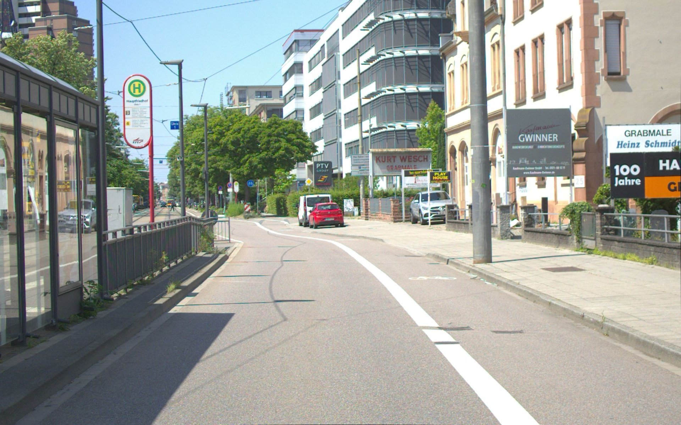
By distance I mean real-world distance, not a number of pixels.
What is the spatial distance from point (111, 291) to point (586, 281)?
28.2 ft

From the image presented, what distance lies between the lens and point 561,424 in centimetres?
822

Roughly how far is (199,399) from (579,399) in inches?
115

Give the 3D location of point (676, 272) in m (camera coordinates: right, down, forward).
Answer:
(5.87, 1.10, 21.06)

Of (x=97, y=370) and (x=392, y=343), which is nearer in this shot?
(x=97, y=370)

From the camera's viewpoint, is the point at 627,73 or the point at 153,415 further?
the point at 627,73

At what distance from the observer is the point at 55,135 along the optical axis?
1256 cm

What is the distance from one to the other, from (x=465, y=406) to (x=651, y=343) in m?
3.85

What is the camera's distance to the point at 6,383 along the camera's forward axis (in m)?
9.34

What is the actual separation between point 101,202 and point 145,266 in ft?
11.8

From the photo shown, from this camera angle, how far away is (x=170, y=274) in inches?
859

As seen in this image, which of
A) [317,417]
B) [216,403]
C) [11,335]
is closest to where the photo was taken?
[317,417]

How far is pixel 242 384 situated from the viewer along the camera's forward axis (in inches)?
398

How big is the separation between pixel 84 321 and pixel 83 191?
1.45m

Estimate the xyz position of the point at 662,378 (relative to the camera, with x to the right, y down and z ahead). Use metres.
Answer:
(2.76, 1.44, 10.36)

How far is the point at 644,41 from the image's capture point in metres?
39.3

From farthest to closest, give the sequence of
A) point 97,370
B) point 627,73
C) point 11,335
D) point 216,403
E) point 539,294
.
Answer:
point 627,73 > point 539,294 > point 11,335 > point 97,370 > point 216,403

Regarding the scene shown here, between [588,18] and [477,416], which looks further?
[588,18]

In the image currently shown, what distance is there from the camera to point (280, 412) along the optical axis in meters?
8.75

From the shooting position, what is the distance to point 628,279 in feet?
65.7

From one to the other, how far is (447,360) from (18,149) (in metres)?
4.46

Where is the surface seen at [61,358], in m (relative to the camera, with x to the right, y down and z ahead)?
(-2.44, 1.32, 10.75)

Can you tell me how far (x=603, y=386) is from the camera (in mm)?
9884
